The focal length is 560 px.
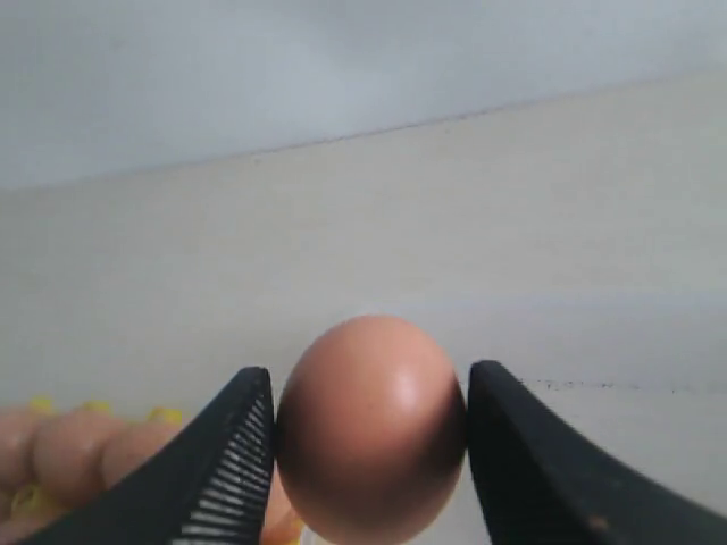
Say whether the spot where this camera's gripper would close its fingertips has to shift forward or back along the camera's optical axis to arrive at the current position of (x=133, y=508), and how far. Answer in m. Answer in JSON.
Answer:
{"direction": "back", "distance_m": 0.051}

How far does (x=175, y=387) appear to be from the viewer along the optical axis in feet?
1.12

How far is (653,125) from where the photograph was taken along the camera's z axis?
0.36 m

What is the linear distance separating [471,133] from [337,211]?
114mm

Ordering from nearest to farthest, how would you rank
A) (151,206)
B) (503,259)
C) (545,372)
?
1. (545,372)
2. (503,259)
3. (151,206)

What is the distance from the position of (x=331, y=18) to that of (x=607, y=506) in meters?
0.36

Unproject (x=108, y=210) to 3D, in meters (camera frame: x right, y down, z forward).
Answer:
(-0.226, -0.036, 0.503)

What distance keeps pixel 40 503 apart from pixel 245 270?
0.606ft

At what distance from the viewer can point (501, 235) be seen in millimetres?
339

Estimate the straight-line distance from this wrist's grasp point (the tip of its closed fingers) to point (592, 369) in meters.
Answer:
0.19

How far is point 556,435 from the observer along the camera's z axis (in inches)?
3.37

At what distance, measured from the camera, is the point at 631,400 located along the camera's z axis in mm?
255

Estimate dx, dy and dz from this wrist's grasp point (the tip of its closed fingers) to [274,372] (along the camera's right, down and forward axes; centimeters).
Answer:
(-5.2, 3.7, 20.5)

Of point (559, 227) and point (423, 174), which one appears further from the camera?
point (423, 174)

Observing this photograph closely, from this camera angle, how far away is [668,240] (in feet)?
0.99

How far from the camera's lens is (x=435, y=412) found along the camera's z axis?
0.356 ft

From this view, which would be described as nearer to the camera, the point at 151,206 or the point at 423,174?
the point at 423,174

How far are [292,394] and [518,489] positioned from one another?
4.8 cm

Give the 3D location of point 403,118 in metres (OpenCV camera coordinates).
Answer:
(0.033, -0.103, 0.433)

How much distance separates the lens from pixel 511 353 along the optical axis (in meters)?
0.29

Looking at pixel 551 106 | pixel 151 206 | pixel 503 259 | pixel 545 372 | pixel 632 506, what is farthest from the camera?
pixel 151 206

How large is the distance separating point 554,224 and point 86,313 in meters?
0.33

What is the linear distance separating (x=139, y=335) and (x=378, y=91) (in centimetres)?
24.2

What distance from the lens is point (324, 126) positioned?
1.501 feet

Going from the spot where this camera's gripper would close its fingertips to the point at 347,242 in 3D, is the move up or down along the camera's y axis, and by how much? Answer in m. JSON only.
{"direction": "up", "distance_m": 0.040}

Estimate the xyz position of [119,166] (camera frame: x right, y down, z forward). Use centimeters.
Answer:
(-23.5, -8.2, 54.8)

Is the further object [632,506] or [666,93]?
[666,93]
